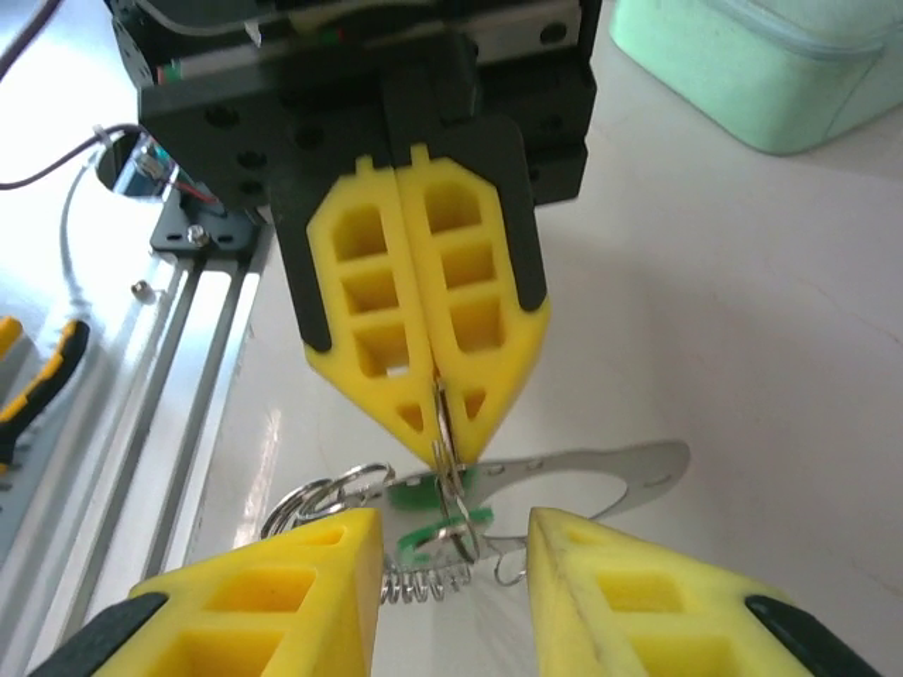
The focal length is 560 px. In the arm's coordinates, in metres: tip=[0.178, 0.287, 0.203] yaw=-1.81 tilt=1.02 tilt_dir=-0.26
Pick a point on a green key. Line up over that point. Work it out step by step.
Green key: pixel (412, 492)
Going straight down, the gripper lands at: (453, 550)
Offset right in the picture ≈ -0.008 m
Offset up in the picture ≈ 0.010 m
Picture right, in the arm's axes = (cos(yaw), sin(yaw)) = (cos(-1.81), sin(-1.81)) = (-0.237, -0.972)
Picture up, in the arm's axes = (-sin(yaw), cos(yaw)) = (0.972, -0.237)
Move = offset right × picture right + offset up × picture up = -0.008 × (-0.237, -0.972) + 0.010 × (0.972, -0.237) = (0.012, 0.005) m
Target = tip + move = (0.178, 0.287) + (0.012, 0.005) = (0.190, 0.292) m
Distance to move = √(0.012² + 0.005²) = 0.013 m
Lined up before the move (within 0.02 m)? 0.013 < 0.02, so yes
